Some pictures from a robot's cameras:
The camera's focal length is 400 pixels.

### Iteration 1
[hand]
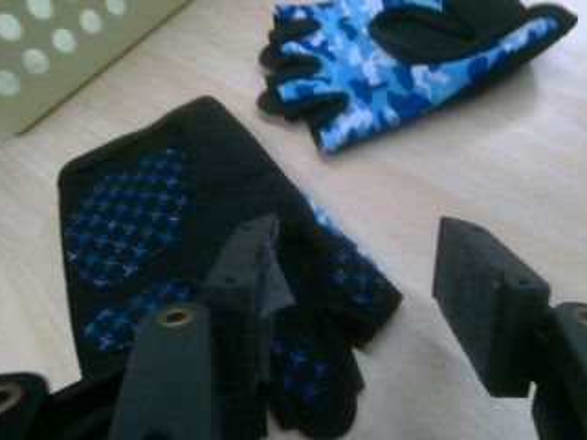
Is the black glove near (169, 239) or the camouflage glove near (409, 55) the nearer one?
The black glove.
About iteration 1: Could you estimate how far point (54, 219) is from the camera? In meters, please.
0.159 meters.

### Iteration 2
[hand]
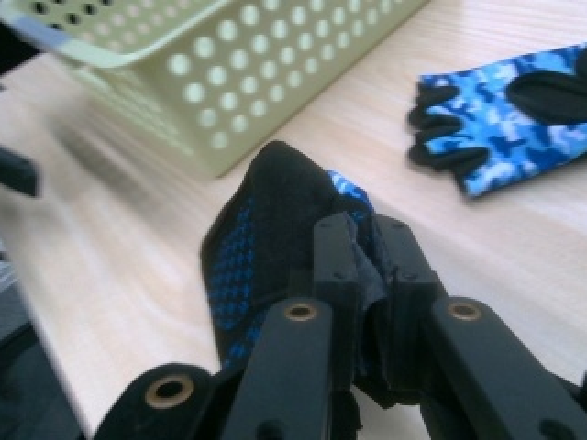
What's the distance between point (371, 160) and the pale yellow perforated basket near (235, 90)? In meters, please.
0.080 meters.
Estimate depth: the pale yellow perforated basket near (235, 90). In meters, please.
0.212 meters.
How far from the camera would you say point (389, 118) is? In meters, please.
0.227 meters.
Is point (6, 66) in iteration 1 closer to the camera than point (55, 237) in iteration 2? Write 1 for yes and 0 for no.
1
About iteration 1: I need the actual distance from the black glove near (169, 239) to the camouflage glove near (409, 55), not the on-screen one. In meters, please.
0.114 meters.

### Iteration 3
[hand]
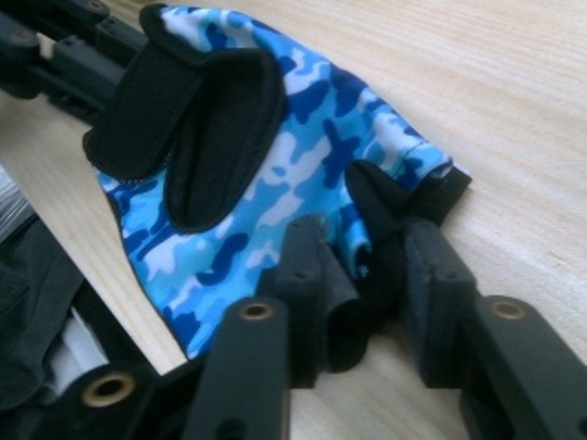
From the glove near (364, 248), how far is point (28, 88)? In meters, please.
0.136 meters.
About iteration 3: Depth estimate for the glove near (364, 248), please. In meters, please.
0.086 meters.
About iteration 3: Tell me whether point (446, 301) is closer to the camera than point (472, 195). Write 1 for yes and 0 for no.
1

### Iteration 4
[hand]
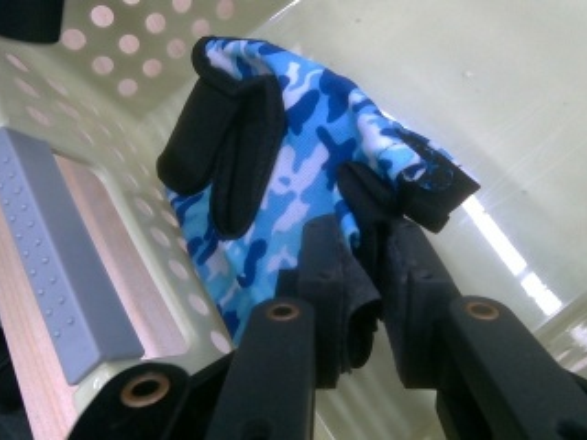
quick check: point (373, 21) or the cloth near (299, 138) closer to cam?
The cloth near (299, 138).
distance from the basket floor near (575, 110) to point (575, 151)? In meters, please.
0.017 meters.

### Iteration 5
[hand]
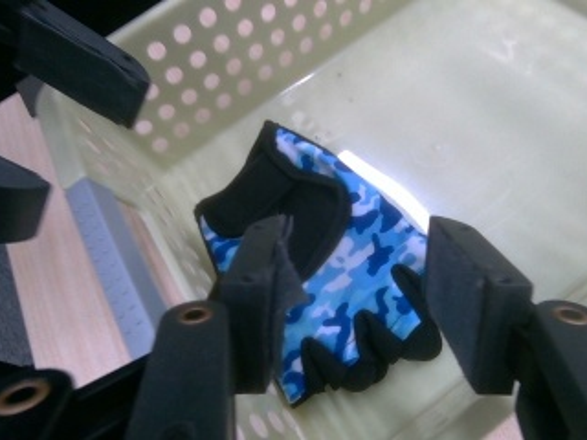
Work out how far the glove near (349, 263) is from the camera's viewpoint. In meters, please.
0.172 meters.
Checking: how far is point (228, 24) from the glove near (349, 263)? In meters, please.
0.137 meters.
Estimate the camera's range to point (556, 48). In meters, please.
0.215 meters.
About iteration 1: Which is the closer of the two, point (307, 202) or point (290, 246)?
Point (290, 246).

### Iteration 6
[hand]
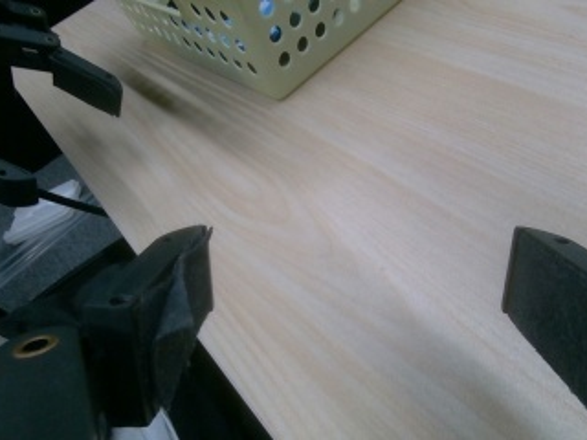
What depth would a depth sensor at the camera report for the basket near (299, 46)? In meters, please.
0.233 meters.
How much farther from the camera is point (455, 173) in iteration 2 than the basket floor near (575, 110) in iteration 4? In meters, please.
0.034 meters.
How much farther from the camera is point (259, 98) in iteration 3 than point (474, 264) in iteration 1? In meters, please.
0.042 meters.
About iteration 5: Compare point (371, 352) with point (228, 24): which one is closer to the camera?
Point (371, 352).
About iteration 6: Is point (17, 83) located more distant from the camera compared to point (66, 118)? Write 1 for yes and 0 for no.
1
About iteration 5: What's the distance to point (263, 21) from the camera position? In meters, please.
0.214 meters.
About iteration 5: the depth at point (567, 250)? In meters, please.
0.172 meters.
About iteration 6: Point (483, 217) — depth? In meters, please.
0.157 meters.
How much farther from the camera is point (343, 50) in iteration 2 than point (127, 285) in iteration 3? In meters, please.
0.108 meters.
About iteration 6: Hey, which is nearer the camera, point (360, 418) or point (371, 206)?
Point (360, 418).
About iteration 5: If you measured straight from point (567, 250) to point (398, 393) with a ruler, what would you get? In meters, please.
0.100 meters.
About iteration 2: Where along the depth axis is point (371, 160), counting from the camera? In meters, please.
0.211 meters.
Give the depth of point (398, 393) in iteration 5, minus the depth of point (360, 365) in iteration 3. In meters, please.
0.068 meters.
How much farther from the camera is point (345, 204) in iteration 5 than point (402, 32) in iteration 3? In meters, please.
0.027 meters.
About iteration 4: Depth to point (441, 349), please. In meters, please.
0.068 meters.
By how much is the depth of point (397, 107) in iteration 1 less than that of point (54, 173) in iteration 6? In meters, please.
1.172 meters.
